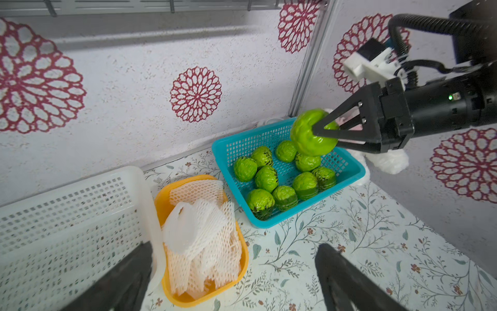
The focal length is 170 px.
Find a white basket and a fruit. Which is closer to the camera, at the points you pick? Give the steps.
White basket: at (87, 221), depth ≈ 41.5 cm
Fruit: at (246, 164), depth ≈ 49.4 cm
Comparison: 41.5 < 49.4
Closer: white basket
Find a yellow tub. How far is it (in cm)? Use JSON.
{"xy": [183, 300], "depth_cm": 29.2}
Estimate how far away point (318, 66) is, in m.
0.65
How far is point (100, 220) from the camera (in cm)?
42.8
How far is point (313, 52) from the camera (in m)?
0.63
